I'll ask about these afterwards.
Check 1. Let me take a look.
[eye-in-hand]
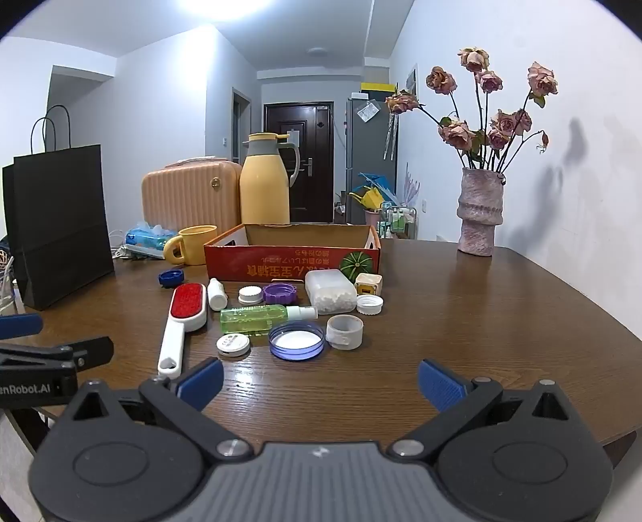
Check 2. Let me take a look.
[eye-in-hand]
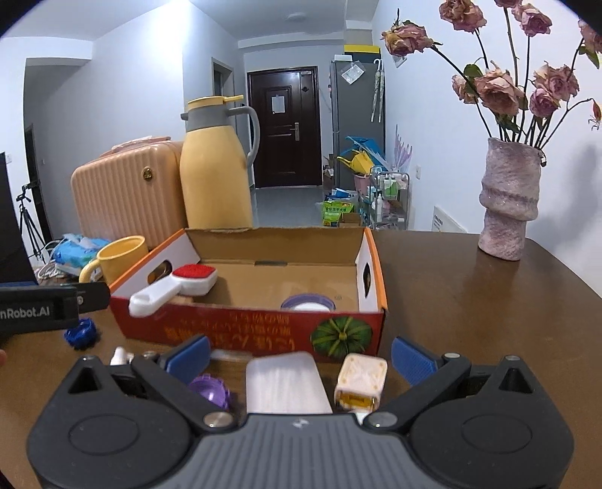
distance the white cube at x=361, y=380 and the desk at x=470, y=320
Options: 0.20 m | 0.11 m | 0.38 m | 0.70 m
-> 0.20 m
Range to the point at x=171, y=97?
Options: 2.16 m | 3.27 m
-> 2.16 m
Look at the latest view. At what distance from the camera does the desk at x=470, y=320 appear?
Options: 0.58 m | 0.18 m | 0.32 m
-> 0.32 m
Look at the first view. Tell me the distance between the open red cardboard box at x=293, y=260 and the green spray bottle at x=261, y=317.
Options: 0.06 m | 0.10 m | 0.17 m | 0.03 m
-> 0.17 m
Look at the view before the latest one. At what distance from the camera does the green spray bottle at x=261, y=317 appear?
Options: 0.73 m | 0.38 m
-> 0.38 m
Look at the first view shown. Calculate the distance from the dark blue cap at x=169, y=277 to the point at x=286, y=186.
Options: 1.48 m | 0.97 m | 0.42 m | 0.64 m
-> 0.42 m
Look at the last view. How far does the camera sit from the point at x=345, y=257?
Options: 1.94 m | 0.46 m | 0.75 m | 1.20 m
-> 0.46 m
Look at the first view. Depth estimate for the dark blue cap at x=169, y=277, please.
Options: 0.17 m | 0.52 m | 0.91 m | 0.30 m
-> 0.52 m
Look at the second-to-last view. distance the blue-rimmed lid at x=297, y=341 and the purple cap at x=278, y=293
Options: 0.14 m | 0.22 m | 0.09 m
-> 0.14 m
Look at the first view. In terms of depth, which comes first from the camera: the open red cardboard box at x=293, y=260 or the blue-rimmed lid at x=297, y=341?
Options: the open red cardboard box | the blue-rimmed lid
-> the blue-rimmed lid
